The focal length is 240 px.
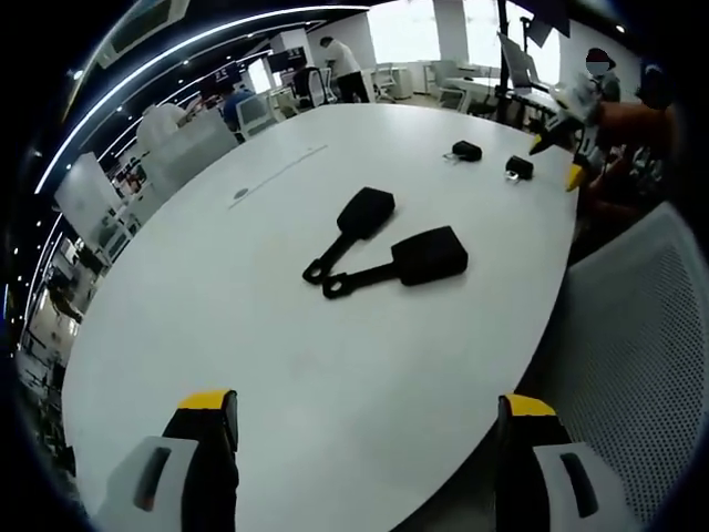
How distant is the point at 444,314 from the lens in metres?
0.217

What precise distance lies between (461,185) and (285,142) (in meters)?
0.524

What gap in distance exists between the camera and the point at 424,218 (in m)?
0.293

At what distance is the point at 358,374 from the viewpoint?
19.9 centimetres

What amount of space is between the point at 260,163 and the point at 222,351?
488mm

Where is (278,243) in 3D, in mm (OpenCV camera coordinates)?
(-121, -54, 313)

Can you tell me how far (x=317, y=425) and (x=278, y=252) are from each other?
0.222 meters

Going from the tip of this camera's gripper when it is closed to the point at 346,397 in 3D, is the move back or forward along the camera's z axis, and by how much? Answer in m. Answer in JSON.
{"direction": "forward", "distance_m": 0.073}

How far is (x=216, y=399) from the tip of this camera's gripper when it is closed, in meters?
0.078

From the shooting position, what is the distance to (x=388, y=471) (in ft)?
0.477

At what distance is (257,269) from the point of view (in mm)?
292

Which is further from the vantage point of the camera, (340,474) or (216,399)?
(340,474)

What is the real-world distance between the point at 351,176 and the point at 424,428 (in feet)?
1.247

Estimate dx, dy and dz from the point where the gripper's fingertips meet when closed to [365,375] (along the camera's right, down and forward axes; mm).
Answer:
(-3, 25, 82)

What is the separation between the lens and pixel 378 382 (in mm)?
192

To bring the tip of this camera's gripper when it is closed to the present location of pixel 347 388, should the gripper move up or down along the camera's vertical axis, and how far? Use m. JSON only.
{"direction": "down", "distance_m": 0.036}

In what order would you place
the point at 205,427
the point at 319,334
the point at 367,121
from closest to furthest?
1. the point at 205,427
2. the point at 319,334
3. the point at 367,121

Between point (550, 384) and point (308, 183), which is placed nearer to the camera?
point (550, 384)

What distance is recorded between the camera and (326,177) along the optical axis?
0.393 metres

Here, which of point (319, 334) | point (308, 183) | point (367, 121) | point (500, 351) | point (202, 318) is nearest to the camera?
point (500, 351)

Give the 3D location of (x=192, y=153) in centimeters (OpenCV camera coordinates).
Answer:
(-78.1, -58.1, 73.1)

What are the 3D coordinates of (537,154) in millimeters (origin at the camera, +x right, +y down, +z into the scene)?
(405, -297, 376)

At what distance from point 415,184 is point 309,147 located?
0.322 metres

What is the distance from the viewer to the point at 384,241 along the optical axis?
282 mm

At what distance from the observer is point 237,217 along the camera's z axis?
378 mm

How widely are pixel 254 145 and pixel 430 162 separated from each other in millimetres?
608
